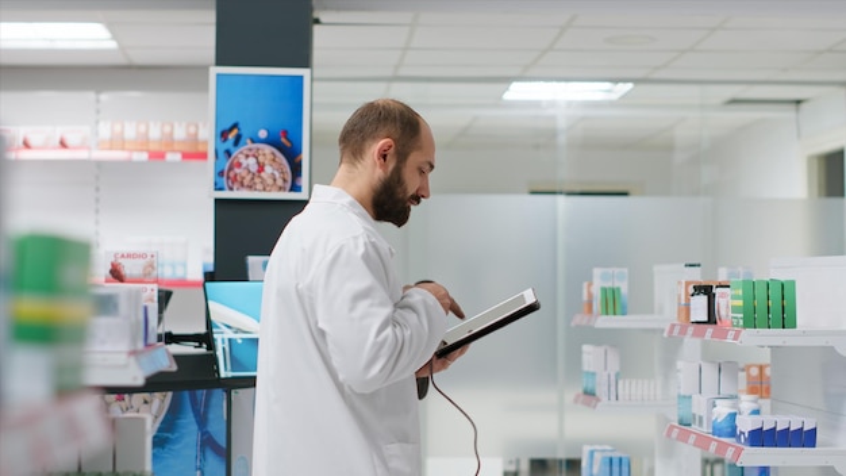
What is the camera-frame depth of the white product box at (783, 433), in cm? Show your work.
Edges: (783, 415), (782, 447)
Physical size across the line of sight ≈ 10.7 cm
Size in pixels = √((783 − 782)² + (447 − 415)²) = 32 px
Focal length ≈ 1050 px
Distance = focal length × physical size ÷ size in pixels = 1050 × 10.7 ÷ 32 = 351.1 cm
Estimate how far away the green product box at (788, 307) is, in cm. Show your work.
Edges: (789, 279), (790, 328)
Physical size across the line of sight ≈ 16.6 cm
Size in pixels = √((790 − 789)² + (328 − 279)²) = 49 px
Distance = focal length × physical size ÷ size in pixels = 1050 × 16.6 ÷ 49 = 355.7 cm
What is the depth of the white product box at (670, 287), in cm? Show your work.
Edges: (675, 263), (675, 319)
Physical size across the line of sight ≈ 28.7 cm
Size in pixels = 319 − 263 = 56 px
Distance = focal length × physical size ÷ size in pixels = 1050 × 28.7 ÷ 56 = 538.1 cm
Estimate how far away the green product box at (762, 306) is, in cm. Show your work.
Edges: (761, 279), (761, 328)
Physical size across the line of sight ≈ 16.4 cm
Size in pixels = 328 − 279 = 49 px
Distance = focal length × physical size ÷ size in pixels = 1050 × 16.4 ÷ 49 = 351.4 cm
